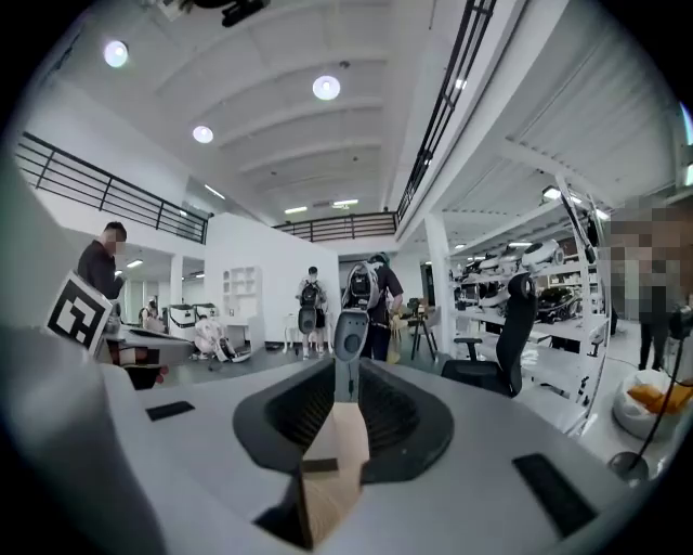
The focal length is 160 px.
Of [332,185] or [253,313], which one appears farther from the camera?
[332,185]

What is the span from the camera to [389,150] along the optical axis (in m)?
4.425

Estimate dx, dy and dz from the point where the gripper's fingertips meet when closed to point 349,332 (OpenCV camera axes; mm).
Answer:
(17, 428, 1347)

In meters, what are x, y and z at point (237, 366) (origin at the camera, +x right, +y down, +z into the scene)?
(-1.879, 1.487, 2.286)

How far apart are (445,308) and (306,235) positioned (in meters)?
4.567

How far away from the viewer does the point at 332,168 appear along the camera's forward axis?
18.992 feet

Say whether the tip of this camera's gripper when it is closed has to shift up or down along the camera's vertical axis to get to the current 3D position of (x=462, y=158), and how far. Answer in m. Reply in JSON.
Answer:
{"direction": "up", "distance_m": 1.348}

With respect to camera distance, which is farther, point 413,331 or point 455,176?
point 413,331

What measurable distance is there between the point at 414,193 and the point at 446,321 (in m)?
2.962

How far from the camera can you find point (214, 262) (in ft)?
12.042

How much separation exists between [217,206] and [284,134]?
4154 mm

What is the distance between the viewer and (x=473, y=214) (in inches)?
114.51

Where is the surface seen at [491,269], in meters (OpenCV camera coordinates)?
(1.552, -0.110, 1.448)

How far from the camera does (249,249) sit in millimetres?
3640

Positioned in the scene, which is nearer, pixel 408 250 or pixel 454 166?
pixel 454 166

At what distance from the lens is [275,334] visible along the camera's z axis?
3512 millimetres

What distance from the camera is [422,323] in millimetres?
2255

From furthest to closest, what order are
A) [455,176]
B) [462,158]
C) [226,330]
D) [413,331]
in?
[226,330]
[413,331]
[455,176]
[462,158]

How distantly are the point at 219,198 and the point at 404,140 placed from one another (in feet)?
22.620

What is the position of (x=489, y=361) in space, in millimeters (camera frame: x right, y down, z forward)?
(1177, 681, 1022)

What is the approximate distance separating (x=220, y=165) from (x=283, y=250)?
4.384 meters

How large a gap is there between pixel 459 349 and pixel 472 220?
2655 millimetres

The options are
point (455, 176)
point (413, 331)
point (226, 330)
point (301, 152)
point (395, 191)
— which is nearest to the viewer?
point (455, 176)

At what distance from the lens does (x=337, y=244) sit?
16.654 ft

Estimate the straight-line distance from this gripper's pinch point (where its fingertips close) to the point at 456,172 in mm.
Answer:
2276

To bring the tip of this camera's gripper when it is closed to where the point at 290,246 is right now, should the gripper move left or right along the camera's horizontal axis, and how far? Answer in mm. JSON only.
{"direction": "left", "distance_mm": 1318}

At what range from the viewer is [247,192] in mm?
5694
